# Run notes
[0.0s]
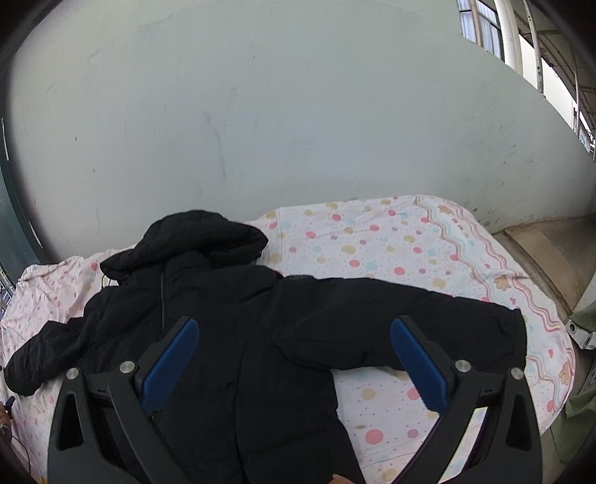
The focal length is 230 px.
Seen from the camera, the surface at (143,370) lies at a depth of 6.4 centimetres.
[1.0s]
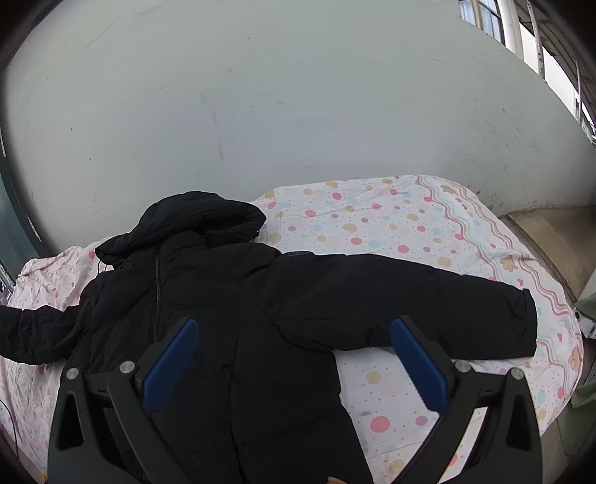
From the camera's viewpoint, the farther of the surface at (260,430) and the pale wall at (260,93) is the pale wall at (260,93).
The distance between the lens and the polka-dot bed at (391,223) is 52.4 centimetres.
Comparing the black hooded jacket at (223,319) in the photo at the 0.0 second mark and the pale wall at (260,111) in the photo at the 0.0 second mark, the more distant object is the pale wall.
